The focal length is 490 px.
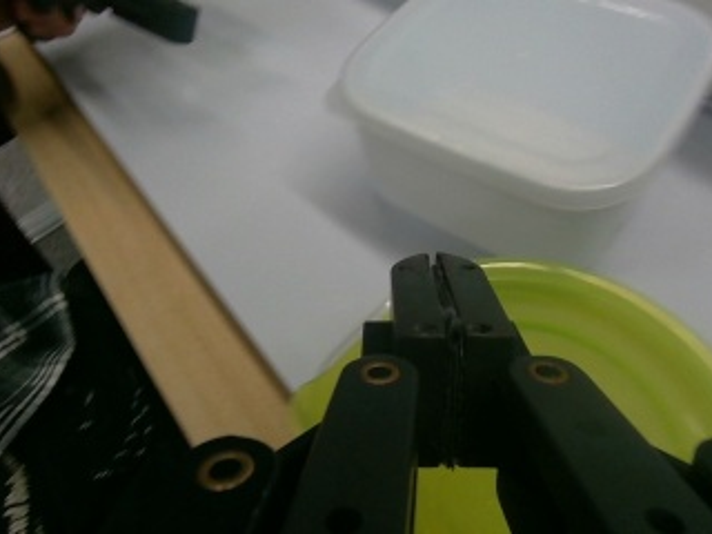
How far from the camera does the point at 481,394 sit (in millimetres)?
77

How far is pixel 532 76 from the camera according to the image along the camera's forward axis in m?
0.18

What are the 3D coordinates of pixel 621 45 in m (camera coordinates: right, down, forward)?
(0.101, -0.084, 0.176)

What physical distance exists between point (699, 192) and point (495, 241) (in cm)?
10.0

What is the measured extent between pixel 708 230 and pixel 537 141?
103mm

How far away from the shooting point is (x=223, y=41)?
1.096 feet

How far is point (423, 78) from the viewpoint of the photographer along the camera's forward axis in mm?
185

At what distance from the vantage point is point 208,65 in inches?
12.71

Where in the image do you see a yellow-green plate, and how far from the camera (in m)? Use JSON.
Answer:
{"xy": [633, 368], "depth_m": 0.146}

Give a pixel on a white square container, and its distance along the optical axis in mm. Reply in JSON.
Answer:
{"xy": [541, 101], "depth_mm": 169}

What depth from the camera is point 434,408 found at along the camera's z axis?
0.257ft

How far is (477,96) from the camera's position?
17.6 cm

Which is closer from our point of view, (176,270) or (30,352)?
(176,270)

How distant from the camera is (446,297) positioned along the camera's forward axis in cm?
9.5

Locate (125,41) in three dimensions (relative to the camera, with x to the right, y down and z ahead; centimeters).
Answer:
(-16.3, -16.0, 35.4)

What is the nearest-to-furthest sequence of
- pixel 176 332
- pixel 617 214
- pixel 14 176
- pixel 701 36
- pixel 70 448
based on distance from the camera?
pixel 701 36
pixel 617 214
pixel 176 332
pixel 70 448
pixel 14 176

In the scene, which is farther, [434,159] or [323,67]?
[323,67]

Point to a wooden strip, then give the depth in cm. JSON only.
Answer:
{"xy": [143, 290], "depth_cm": 25.7}

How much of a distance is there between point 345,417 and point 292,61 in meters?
0.29

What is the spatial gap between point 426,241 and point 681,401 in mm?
121
